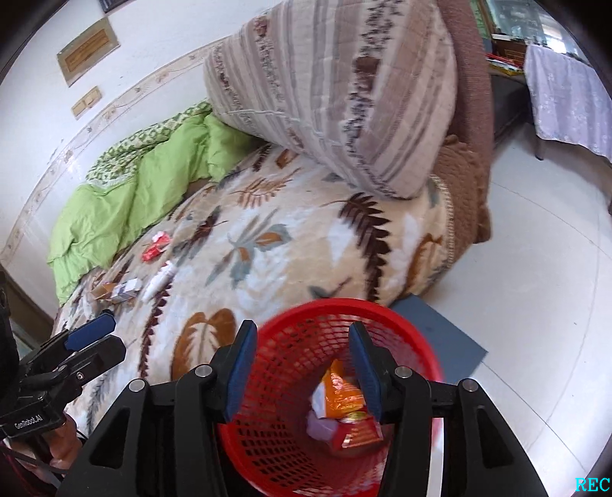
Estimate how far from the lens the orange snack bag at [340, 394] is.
26.3 cm
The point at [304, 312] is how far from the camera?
24.7 cm
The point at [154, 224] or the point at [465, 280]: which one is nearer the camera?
the point at [465, 280]
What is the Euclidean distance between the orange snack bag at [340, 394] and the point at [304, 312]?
12.4 cm
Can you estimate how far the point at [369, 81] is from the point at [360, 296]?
26.2 cm
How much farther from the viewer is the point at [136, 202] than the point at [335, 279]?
39.2 cm
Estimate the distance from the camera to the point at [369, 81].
18.1 cm
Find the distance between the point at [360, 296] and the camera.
30.3 cm
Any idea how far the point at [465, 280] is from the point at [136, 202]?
115.2 cm
